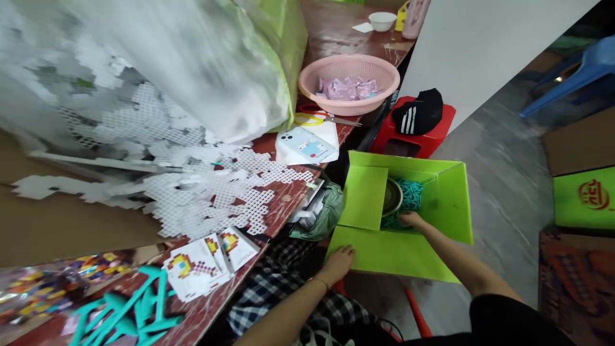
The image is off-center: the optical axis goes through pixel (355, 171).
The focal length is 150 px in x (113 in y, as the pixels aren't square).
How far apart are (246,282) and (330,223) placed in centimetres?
28.5

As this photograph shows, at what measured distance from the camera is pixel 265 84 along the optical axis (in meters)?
0.27

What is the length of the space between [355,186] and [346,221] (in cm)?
19.0

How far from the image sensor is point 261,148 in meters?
0.41

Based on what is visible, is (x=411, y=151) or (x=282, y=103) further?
(x=411, y=151)

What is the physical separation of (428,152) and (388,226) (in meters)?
0.54

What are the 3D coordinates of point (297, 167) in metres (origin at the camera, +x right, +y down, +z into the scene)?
(-0.144, -0.014, 0.379)

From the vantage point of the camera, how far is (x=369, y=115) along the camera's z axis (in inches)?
42.99

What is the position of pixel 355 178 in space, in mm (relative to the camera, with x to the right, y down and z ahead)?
(-1, 37, 658)

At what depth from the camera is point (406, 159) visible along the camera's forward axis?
55.5 cm

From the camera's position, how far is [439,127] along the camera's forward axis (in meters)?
0.63

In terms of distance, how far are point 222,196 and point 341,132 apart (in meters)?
0.33

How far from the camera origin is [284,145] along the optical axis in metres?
0.40

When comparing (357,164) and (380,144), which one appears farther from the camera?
(380,144)

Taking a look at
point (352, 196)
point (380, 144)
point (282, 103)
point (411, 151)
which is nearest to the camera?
point (282, 103)

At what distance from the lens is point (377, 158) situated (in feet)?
1.92

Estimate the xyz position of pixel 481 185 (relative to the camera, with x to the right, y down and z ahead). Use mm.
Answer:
(832, 124, 1007)

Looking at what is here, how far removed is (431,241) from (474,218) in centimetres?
72.8

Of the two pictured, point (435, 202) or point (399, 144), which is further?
point (399, 144)

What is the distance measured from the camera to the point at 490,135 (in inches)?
43.15

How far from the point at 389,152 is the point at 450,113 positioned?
58.1 centimetres

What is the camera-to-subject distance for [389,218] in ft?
2.74

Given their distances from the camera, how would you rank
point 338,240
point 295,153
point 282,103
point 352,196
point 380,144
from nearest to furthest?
point 282,103
point 295,153
point 338,240
point 352,196
point 380,144
